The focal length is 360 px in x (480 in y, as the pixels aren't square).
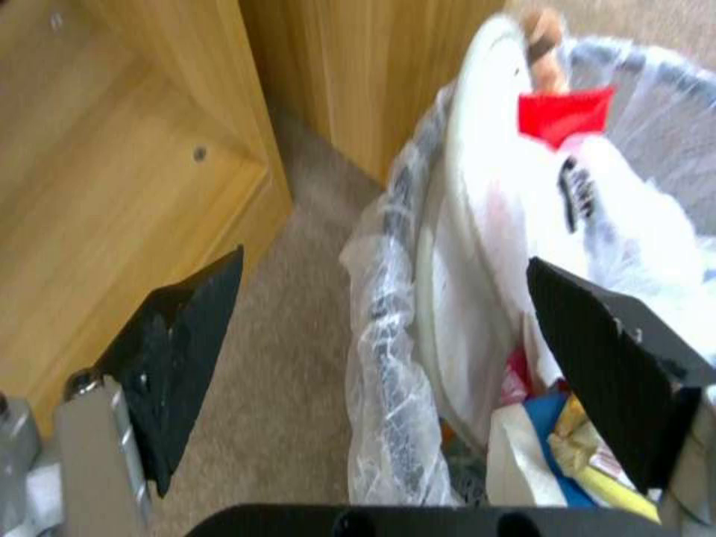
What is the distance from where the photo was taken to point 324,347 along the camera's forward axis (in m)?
0.43

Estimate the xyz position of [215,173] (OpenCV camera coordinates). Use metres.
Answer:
(-0.155, -0.081, 0.398)

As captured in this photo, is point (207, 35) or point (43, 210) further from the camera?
point (43, 210)

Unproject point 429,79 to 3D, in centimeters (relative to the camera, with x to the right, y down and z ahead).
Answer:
(6.3, -12.3, 31.0)

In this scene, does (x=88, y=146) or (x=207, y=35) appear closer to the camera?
(x=207, y=35)

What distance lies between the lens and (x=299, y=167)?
498 mm

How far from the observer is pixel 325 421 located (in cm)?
40.6

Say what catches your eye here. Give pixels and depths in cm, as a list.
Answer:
- floor (290, 358): 42.4 cm

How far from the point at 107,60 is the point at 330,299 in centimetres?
35.4

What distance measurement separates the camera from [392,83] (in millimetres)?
342

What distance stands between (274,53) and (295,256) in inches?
7.44

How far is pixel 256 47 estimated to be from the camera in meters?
0.47

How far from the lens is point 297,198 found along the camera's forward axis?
48.3 cm

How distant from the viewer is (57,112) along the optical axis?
0.42 m

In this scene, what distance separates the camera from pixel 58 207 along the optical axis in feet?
1.26

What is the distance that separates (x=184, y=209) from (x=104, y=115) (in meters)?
0.14

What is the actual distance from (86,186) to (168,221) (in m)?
0.10
